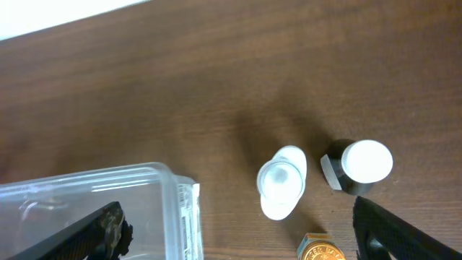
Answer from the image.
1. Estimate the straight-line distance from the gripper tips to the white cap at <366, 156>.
4.8 inches
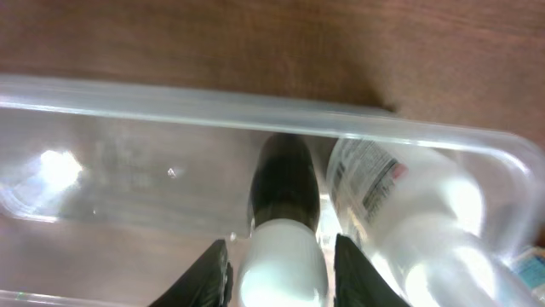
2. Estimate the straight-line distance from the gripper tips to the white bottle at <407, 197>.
2.1 inches
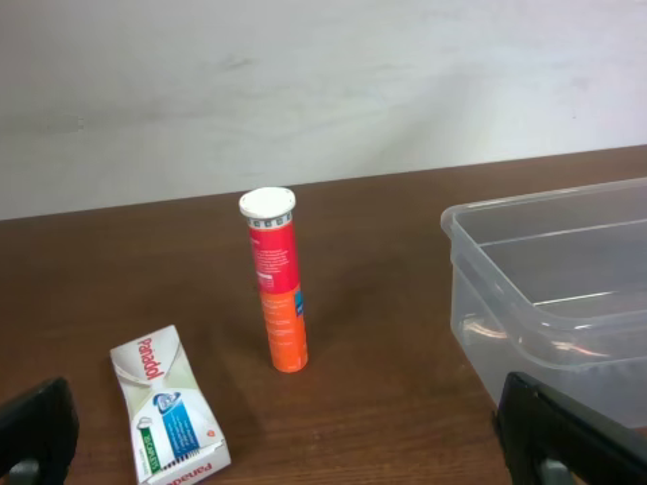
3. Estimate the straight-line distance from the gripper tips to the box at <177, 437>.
7.2 inches
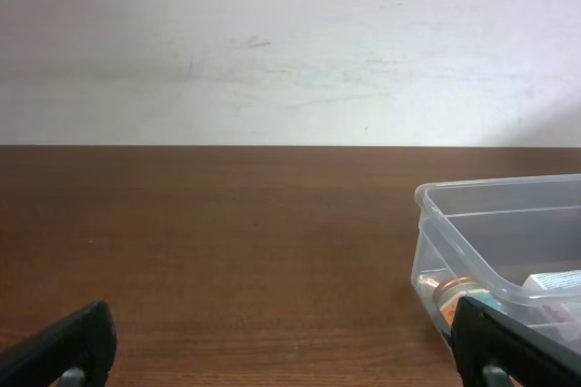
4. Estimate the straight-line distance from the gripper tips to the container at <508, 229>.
12.6 inches
